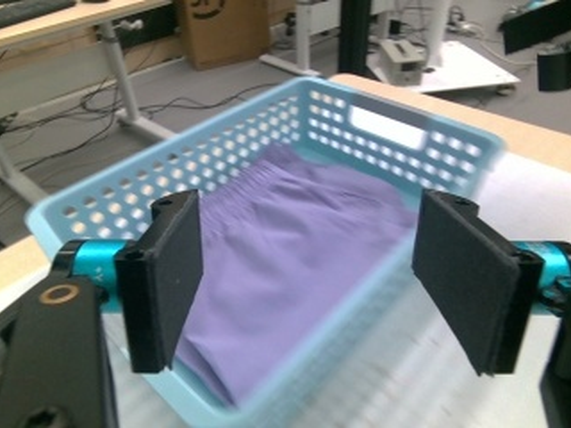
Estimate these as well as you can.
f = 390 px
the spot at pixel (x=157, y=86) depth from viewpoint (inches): 92.1
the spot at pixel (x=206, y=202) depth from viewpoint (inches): 14.6
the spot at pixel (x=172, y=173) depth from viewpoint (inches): 13.4
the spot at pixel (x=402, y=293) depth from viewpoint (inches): 11.8
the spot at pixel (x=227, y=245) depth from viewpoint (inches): 13.1
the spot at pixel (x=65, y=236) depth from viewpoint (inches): 10.9
